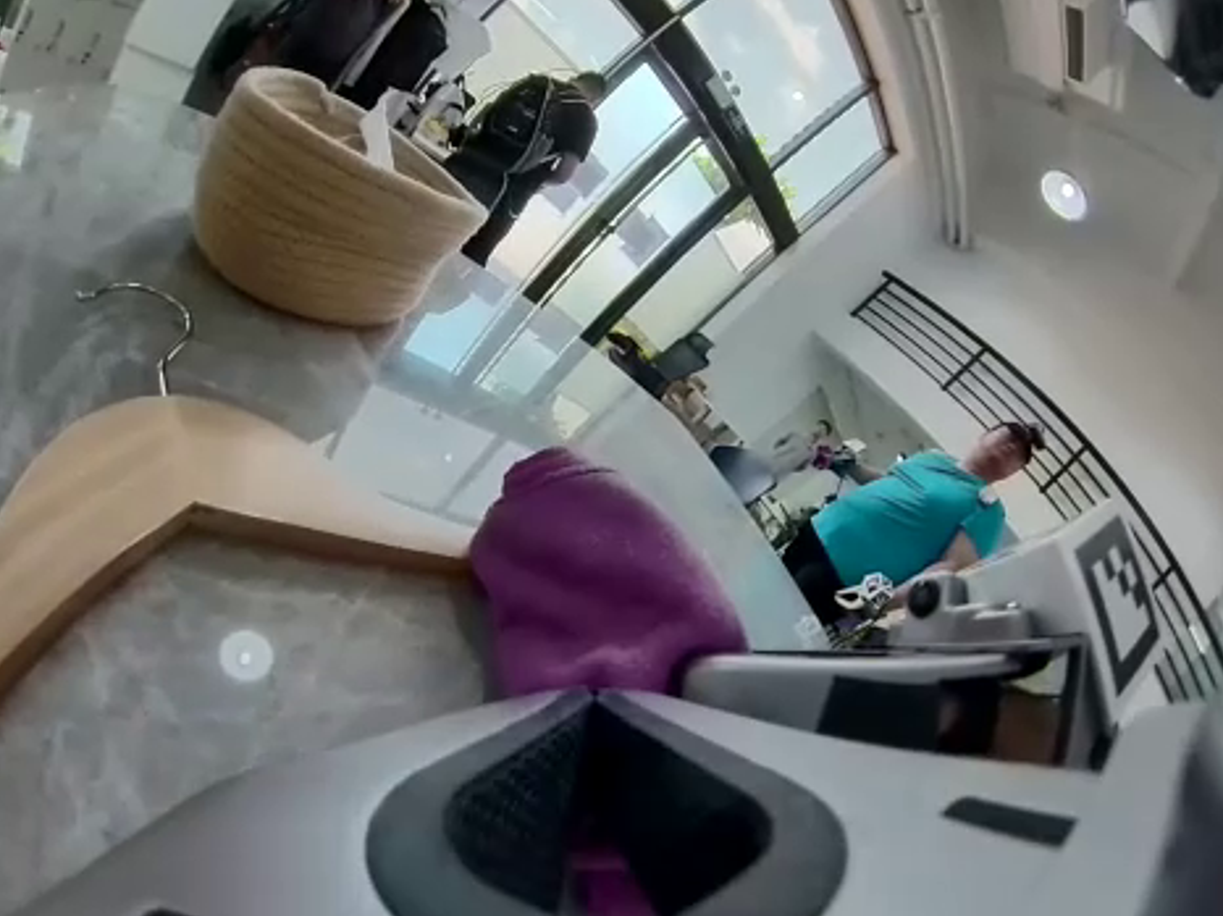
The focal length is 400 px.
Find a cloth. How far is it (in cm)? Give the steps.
Location: (597, 586)
Edge pixels: (489, 597), (691, 551)
Span in the image = √((691 - 489)² + (597 - 551)²) = 207 px
Real span ≈ 7.4 cm
Depth = focal length × real span / span in the image = 400 × 7.4 / 207 = 14.3 cm
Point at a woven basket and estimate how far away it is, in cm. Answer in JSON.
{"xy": [329, 237], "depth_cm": 14.5}
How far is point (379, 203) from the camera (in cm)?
14.5
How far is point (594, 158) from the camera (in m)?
2.61
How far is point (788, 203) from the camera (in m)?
3.31
